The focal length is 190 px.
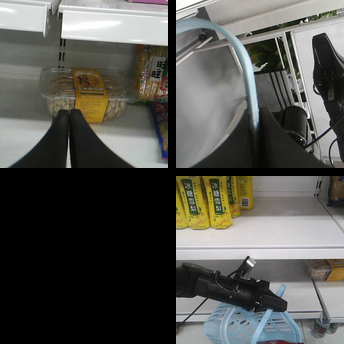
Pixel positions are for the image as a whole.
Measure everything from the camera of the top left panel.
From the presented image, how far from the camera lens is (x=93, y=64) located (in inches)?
24.89

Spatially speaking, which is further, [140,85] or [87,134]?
[140,85]

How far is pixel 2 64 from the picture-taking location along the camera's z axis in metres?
0.62

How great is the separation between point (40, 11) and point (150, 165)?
36.6cm

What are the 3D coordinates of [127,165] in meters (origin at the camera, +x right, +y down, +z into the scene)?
(0.014, 0.027, 0.066)

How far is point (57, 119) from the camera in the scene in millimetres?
101

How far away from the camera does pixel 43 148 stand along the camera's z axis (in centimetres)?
7.4

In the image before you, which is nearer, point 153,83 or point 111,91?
point 111,91

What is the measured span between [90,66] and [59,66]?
10.1 cm

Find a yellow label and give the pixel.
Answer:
(86,95)

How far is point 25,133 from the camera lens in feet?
1.45

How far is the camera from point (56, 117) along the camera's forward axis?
10.2cm

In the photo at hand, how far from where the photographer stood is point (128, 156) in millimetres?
420

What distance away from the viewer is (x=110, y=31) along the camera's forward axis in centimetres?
20.0

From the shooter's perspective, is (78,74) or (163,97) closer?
(78,74)

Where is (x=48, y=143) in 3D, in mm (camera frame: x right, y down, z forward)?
(-14, 24, 78)

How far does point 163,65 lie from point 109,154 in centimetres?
55.1
